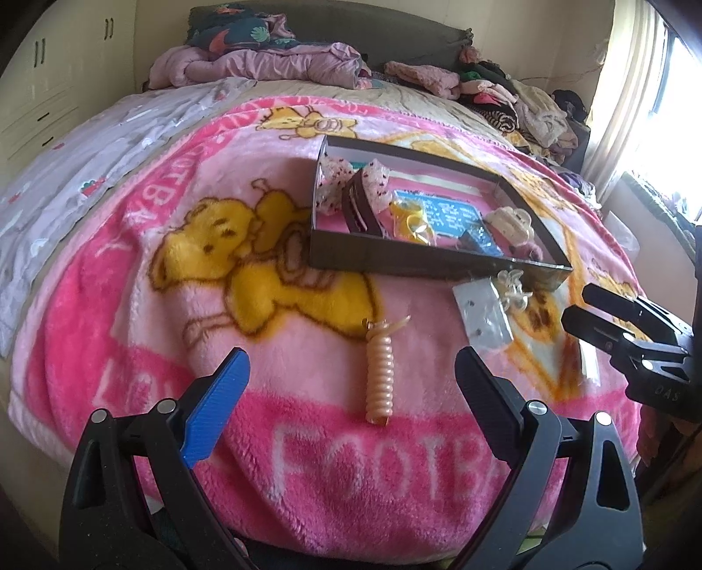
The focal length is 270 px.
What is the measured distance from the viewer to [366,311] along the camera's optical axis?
0.208 m

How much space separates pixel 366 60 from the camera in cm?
145.0

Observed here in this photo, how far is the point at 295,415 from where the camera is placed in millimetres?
148

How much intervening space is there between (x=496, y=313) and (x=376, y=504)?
17.6cm

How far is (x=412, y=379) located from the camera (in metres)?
0.180

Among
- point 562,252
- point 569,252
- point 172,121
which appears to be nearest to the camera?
point 562,252

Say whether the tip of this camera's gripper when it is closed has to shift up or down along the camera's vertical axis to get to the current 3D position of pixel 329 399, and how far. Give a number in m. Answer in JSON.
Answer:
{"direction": "down", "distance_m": 0.041}

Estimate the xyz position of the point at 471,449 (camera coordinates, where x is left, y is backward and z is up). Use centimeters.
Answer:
(-8.6, -15.0, -12.0)

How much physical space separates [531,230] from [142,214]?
18.75 inches

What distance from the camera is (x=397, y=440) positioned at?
0.496 feet

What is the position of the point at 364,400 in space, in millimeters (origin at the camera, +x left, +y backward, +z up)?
(-9, -164, -78)

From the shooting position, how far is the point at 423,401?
17.1cm

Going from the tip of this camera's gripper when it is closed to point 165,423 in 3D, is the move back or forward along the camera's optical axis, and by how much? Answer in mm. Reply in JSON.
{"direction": "back", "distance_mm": 73}

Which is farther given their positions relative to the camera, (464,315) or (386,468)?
(464,315)

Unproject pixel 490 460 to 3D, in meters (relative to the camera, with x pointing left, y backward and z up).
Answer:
(-0.103, -0.146, -0.132)

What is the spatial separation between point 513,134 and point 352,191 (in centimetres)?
169.4

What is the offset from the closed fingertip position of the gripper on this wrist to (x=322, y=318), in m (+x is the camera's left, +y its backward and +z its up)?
(0.020, -0.065, 0.007)

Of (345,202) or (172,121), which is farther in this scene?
(172,121)

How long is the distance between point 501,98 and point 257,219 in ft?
5.789

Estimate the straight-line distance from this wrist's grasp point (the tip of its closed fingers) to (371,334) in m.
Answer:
0.058

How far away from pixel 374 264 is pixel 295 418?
13.5 cm

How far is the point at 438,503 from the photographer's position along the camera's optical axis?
128 millimetres

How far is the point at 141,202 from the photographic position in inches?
9.89

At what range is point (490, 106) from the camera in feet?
4.130

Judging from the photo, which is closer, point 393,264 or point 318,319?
point 318,319

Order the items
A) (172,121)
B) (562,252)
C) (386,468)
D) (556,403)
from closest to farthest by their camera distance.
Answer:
1. (386,468)
2. (556,403)
3. (562,252)
4. (172,121)

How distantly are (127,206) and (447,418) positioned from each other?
400 mm
